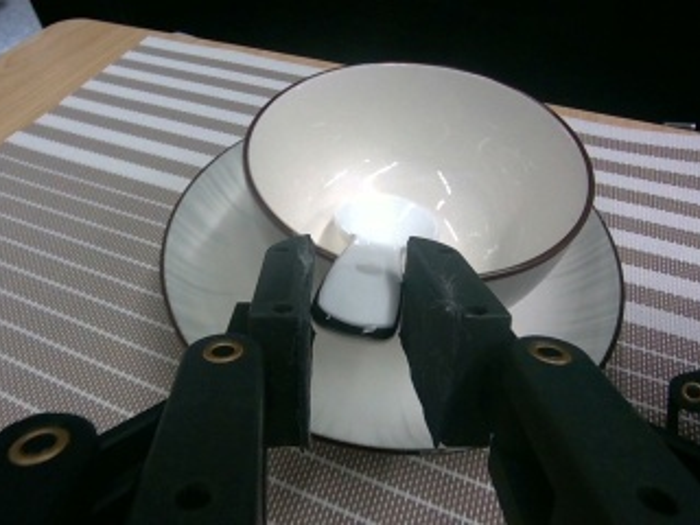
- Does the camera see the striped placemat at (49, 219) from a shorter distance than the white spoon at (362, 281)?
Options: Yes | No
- No
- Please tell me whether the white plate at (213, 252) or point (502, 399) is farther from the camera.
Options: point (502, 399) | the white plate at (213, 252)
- the white plate at (213, 252)
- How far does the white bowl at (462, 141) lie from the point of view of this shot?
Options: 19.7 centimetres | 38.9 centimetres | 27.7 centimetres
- 19.7 centimetres
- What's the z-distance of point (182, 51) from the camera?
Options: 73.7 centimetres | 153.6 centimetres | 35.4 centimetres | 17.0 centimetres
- 35.4 centimetres
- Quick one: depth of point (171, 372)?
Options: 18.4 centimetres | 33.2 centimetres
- 18.4 centimetres
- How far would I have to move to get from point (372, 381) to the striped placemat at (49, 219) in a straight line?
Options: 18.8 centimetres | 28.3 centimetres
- 18.8 centimetres
